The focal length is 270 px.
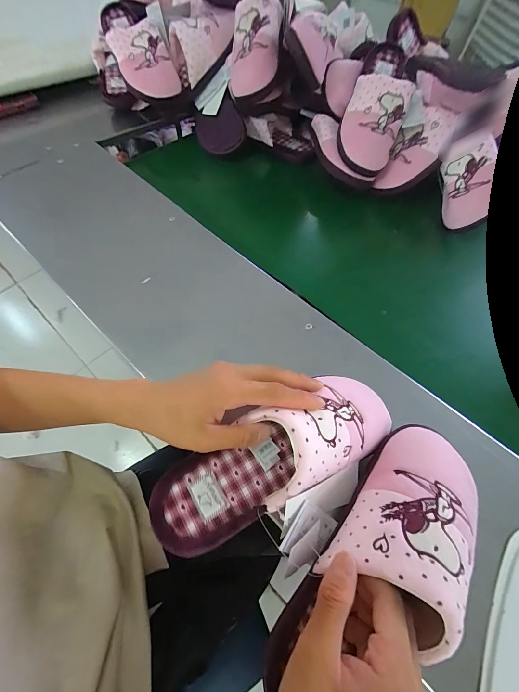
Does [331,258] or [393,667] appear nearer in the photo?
[393,667]

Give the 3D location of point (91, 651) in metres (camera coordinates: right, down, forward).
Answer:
(-0.164, 0.298, 0.267)

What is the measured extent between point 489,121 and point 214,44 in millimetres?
571

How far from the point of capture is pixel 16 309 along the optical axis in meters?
1.201

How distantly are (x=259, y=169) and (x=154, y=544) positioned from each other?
78.3 centimetres

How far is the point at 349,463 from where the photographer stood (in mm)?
262

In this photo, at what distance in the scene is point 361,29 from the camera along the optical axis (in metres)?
0.650

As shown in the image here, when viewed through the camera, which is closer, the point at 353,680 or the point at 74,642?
the point at 353,680

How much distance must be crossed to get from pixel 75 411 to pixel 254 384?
0.578 ft

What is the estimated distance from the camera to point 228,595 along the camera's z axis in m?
0.357

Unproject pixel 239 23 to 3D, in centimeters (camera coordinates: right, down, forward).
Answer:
(-3.6, -58.7, 50.0)

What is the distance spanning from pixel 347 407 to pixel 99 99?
85.1 centimetres

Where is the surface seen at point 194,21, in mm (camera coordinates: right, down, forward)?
(-134, -671, 569)

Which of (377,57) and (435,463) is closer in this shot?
(435,463)

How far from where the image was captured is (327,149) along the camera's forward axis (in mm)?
531

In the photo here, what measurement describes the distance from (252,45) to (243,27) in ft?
0.131

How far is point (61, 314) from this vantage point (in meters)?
1.195

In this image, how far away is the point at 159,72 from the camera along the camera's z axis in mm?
555

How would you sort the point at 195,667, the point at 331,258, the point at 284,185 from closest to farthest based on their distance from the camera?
the point at 195,667 → the point at 284,185 → the point at 331,258

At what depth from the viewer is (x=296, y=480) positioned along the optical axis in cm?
22.6

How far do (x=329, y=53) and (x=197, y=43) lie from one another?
0.290m

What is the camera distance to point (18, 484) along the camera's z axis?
0.280 metres

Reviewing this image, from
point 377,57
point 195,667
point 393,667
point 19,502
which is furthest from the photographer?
point 377,57
